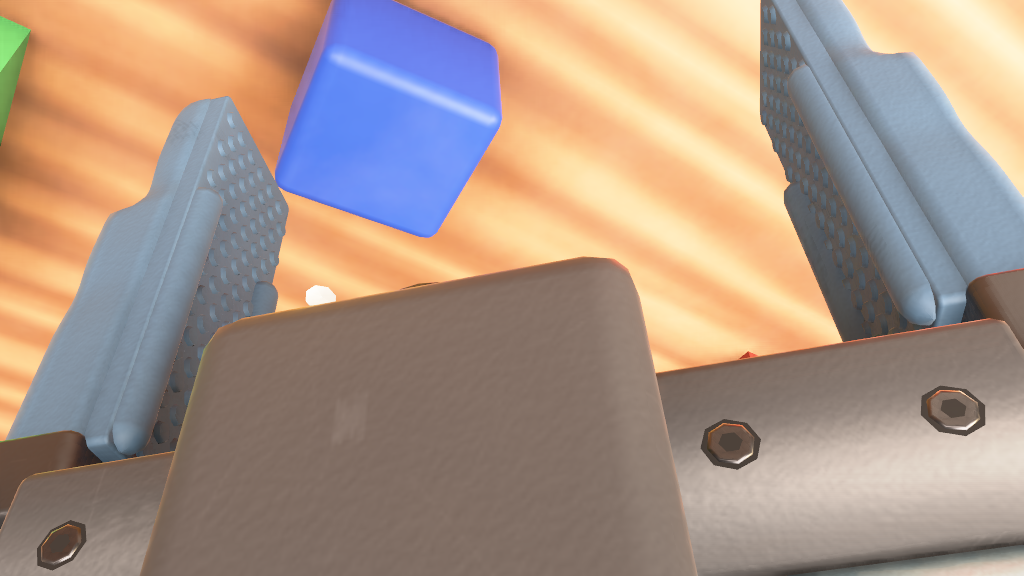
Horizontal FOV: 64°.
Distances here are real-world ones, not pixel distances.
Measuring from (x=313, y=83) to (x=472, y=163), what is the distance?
5.1 cm

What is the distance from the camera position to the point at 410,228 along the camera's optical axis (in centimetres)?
26.7

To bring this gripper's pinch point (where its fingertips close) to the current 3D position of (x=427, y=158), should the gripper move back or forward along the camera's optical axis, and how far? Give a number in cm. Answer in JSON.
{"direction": "forward", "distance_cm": 9.3}

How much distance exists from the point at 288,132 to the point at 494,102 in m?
0.063

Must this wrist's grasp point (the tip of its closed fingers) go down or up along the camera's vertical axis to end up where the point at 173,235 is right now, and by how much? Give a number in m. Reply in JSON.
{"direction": "down", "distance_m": 0.026}

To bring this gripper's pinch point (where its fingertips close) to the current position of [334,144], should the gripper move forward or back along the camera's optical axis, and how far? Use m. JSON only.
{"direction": "forward", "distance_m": 0.088}

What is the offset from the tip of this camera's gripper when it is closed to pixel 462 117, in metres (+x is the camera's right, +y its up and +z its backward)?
(-0.012, 0.015, -0.083)

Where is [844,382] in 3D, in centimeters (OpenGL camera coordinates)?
(2.8, -0.8, -7.1)

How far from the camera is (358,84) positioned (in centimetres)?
22.9

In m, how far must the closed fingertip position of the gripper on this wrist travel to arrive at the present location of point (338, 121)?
0.096

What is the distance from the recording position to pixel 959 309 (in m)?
0.088

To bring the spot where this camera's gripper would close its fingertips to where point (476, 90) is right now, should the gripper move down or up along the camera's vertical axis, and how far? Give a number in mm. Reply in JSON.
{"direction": "up", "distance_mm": 24}

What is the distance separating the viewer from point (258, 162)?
15.8 cm

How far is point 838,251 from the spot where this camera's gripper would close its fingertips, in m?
0.067

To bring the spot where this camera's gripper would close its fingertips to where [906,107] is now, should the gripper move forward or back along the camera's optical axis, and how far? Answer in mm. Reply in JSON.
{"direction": "back", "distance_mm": 47}

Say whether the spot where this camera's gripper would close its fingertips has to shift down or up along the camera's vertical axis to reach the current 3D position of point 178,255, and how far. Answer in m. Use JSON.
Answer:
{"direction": "down", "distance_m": 0.030}

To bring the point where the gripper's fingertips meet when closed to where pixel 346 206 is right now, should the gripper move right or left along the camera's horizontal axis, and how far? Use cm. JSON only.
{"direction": "left", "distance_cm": 5.0}

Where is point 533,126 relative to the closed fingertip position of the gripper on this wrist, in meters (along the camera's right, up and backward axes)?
(0.010, 0.023, -0.140)

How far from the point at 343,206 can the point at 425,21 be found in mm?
63

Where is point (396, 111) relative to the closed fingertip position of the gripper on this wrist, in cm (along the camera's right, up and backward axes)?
(-3.1, 1.6, -8.1)
